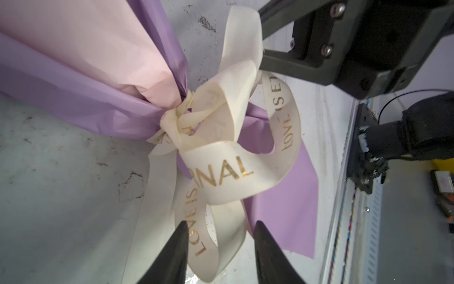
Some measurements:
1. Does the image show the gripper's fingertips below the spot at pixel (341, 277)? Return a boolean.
false
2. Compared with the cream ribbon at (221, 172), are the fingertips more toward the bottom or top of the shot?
bottom
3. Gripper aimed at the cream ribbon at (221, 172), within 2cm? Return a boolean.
false
